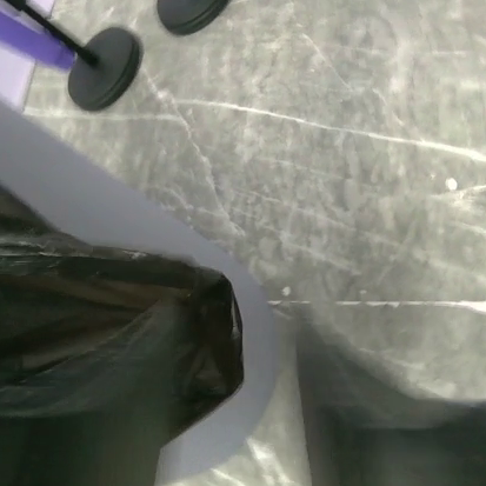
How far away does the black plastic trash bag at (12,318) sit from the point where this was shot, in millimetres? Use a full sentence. From where the picture was taken, the black plastic trash bag at (12,318) is about 137 mm away.
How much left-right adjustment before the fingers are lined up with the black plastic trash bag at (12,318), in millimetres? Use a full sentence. The TCP must translate sideways to align with the black plastic trash bag at (12,318), by 67 mm to the left.
